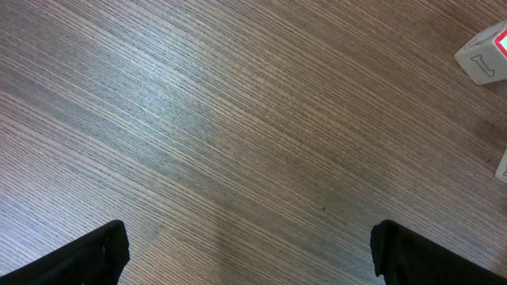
Question: What's the sideways correction so the jaws line up with the white cube at (481, 58)? No need to be exact.
Answer: right by 157 millimeters

Question: Depth to the white cube at (481, 58), please. No need to be exact.
Answer: about 176 millimeters

Question: Tell me the up/down offset of the white cube at (481, 58) relative to the end effector's line of sight in the wrist image. No need to be exact.
Answer: up by 48 millimeters

